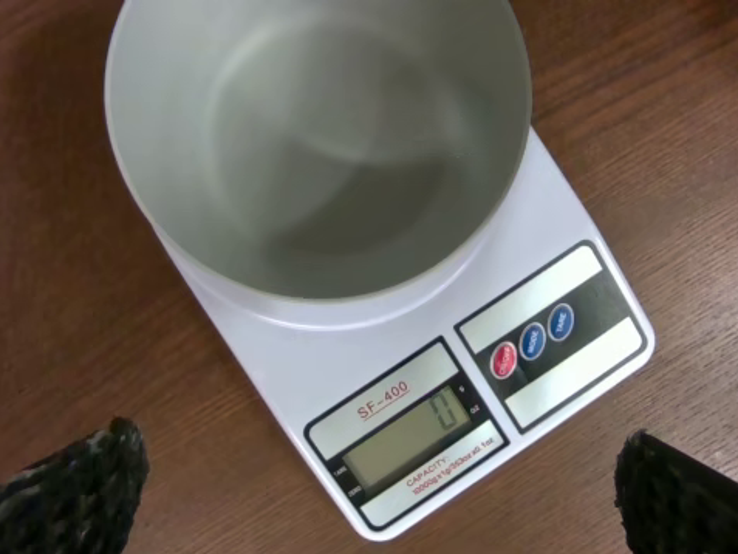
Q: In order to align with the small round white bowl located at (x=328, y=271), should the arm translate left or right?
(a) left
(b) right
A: a
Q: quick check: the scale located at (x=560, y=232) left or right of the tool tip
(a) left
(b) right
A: b
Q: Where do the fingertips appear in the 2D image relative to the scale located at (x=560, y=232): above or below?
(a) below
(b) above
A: a
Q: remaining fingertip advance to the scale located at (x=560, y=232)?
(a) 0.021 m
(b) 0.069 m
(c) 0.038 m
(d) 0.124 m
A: d
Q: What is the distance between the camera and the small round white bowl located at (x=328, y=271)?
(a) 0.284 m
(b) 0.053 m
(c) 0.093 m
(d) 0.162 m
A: d
